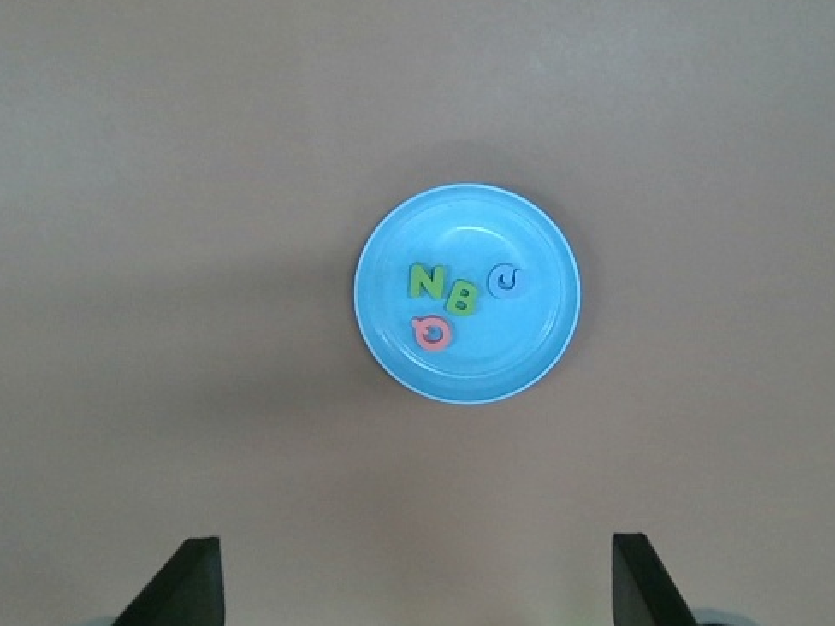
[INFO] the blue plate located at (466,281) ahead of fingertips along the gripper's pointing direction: 44 cm.
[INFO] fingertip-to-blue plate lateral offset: Right by 2 cm.
